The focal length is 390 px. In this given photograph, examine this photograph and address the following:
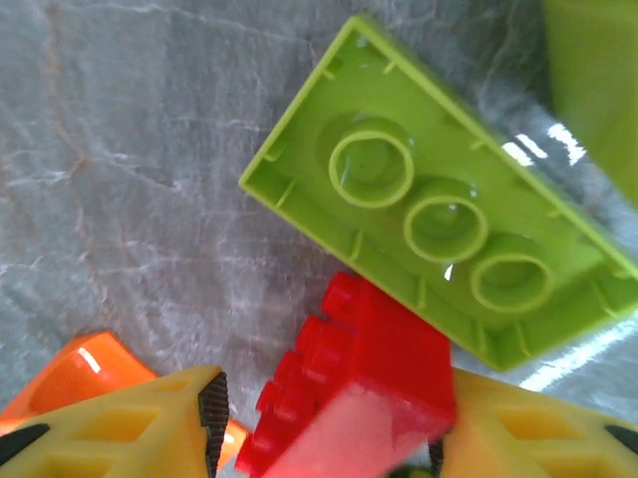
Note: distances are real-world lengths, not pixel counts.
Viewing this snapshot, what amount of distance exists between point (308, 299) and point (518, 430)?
0.051 m

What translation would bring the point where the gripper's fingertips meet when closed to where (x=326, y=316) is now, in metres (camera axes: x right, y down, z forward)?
(0.000, -0.015, 0.005)

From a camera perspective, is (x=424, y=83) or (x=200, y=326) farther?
(x=200, y=326)

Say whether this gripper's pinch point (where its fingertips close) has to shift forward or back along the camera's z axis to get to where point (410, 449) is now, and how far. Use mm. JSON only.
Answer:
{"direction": "back", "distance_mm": 25}

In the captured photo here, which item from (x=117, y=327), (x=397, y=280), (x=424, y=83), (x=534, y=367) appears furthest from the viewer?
(x=117, y=327)

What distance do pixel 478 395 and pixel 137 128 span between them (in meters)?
0.086

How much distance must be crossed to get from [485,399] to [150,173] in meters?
0.082

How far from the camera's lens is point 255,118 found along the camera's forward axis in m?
0.073

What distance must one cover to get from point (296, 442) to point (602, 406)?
0.079 m

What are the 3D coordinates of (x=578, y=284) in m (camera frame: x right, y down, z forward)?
(0.045, 0.009, 0.068)

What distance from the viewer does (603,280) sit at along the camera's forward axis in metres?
0.066

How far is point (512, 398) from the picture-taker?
2.83 inches

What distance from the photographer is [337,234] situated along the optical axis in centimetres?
6.9

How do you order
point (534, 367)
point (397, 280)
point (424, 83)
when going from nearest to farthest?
point (424, 83) < point (397, 280) < point (534, 367)

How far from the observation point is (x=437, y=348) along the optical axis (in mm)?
72

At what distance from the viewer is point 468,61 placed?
0.197 feet

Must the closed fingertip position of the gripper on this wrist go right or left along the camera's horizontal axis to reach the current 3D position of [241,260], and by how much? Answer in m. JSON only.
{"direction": "left", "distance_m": 0.020}

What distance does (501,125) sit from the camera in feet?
0.211

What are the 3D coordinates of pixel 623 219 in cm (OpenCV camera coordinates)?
(5.4, -0.3, 6.9)

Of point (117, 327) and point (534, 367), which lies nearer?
point (534, 367)

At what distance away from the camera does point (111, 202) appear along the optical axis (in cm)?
9.2

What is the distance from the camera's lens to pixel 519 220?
6.1cm

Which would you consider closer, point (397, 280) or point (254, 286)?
point (397, 280)

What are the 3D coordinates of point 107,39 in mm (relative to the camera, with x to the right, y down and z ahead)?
(-39, -36, 70)

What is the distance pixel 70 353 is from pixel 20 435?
0.067m

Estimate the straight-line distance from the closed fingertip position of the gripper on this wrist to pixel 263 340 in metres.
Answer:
0.024
